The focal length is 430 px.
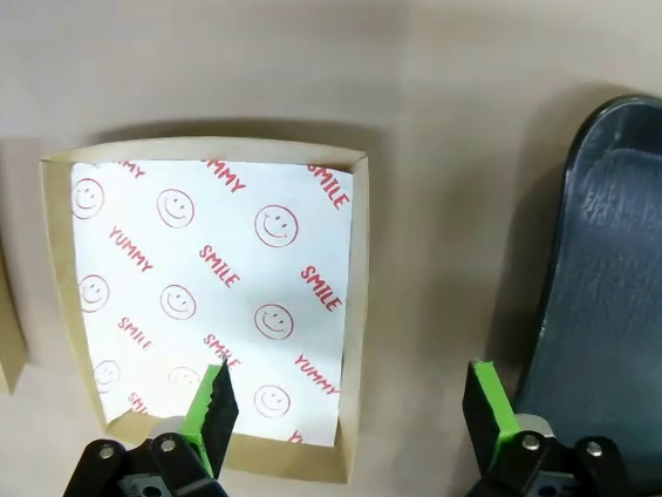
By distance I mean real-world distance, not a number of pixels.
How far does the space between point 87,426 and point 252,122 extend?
0.728ft

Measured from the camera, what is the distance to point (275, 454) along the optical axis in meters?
0.19

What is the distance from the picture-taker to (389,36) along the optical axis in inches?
5.45

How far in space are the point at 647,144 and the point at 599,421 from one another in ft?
0.44

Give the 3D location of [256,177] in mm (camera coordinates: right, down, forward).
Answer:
(-28, -27, 158)

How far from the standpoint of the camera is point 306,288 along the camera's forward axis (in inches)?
6.74

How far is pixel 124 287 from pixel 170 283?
0.090 ft

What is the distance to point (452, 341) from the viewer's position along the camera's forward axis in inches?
6.83

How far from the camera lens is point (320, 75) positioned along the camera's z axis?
0.15 metres

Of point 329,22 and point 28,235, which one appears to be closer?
point 329,22

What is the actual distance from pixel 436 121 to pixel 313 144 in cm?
4.5

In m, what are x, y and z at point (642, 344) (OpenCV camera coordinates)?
(0.144, 0.044, 0.156)

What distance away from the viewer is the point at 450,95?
14.2 cm

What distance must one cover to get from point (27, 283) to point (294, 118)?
0.591ft

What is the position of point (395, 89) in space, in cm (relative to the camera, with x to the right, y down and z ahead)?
(2.3, -5.7, 14.4)

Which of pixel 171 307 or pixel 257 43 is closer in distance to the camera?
pixel 257 43

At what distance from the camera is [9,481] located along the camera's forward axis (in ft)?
0.98

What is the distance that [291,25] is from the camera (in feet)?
0.46

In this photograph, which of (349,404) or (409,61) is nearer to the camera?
(409,61)

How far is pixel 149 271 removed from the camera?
0.18 m

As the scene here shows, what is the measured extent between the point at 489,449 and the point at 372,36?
0.14 m
